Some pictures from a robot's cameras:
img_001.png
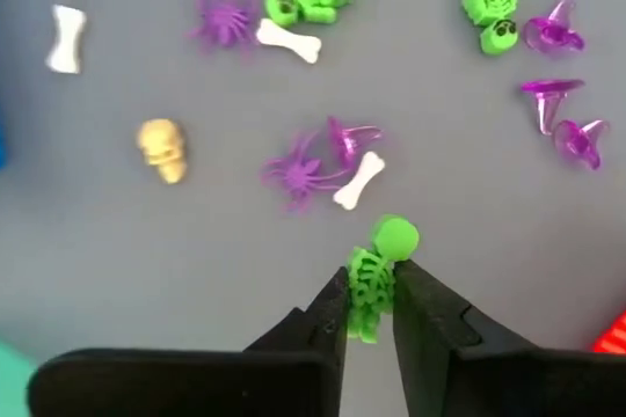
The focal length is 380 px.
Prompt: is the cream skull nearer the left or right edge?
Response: left

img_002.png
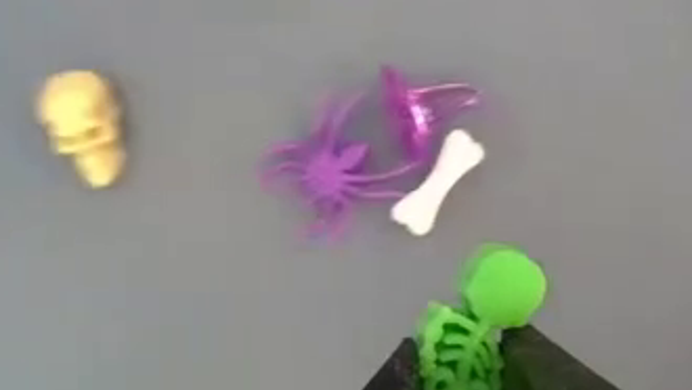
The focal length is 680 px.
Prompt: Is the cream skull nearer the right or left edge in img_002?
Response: left

